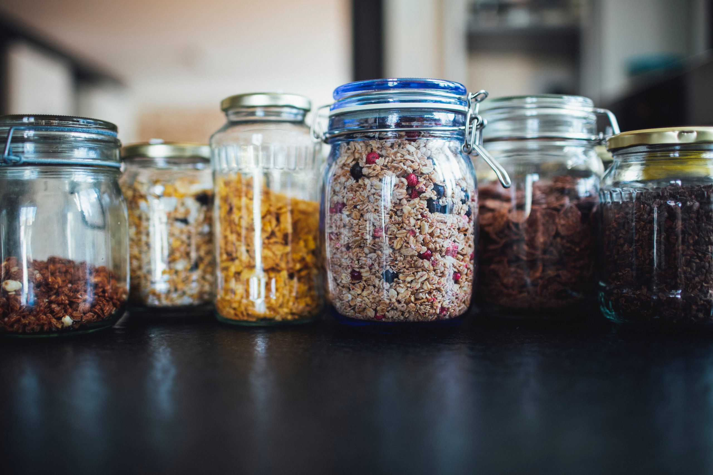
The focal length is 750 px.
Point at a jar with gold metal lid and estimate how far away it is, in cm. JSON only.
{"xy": [169, 225], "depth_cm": 58.2}
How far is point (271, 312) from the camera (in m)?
0.546
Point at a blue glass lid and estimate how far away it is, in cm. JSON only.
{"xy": [399, 95], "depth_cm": 51.2}
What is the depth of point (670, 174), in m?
0.501
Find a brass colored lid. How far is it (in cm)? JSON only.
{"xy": [266, 100], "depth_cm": 55.1}
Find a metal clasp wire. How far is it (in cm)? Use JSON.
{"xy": [478, 137], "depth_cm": 56.0}
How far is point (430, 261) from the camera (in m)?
0.502
